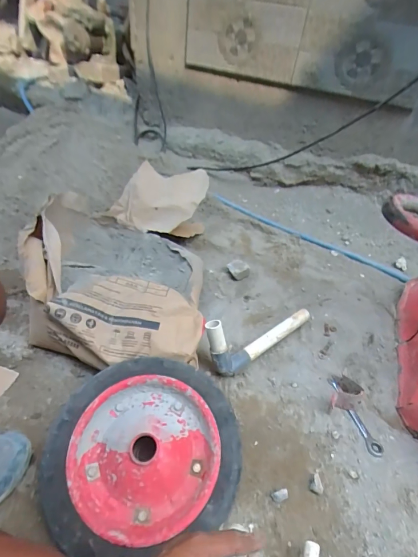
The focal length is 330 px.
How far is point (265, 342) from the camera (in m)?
0.696
